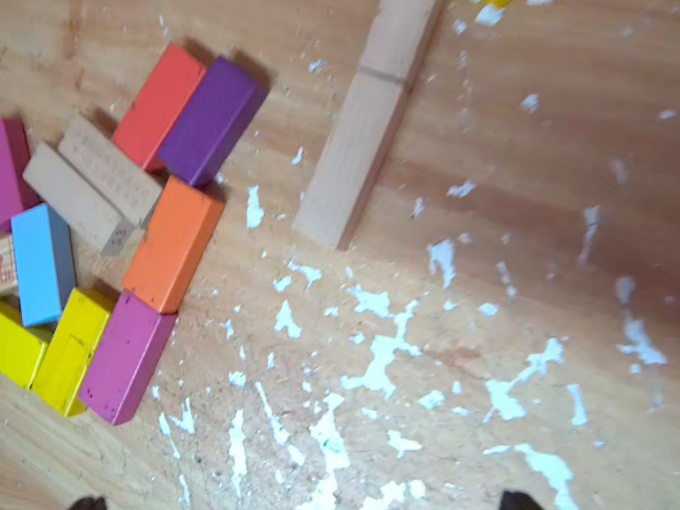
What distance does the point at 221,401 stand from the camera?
26.1 cm

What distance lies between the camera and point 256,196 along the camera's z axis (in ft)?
0.859

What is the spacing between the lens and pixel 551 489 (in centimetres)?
21.8

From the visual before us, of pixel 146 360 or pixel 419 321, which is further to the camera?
pixel 146 360

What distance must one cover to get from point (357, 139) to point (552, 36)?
0.093m

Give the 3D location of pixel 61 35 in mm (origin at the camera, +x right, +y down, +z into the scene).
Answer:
(-174, -128, 305)

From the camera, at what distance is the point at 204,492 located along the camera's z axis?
0.857ft

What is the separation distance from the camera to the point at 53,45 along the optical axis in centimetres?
30.7

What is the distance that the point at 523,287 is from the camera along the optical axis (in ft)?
0.735

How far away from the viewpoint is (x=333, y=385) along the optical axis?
245 mm

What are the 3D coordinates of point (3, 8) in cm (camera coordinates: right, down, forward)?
(-22.4, -15.2, 32.1)

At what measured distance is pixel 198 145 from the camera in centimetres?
25.7

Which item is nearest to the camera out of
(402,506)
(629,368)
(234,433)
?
(629,368)

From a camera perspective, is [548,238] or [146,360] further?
[146,360]

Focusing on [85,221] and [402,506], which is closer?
[402,506]

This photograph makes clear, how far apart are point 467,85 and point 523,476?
0.157 m

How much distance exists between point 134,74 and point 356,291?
0.575 ft

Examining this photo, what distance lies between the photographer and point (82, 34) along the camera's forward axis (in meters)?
0.301

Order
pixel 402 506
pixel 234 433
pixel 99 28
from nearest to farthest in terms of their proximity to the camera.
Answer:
pixel 402 506, pixel 234 433, pixel 99 28

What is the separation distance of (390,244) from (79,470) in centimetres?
20.8

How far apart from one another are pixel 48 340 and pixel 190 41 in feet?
0.574

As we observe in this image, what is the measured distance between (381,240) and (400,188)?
0.024 metres

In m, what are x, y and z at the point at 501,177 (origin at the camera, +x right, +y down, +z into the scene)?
(0.069, -0.032, 0.229)
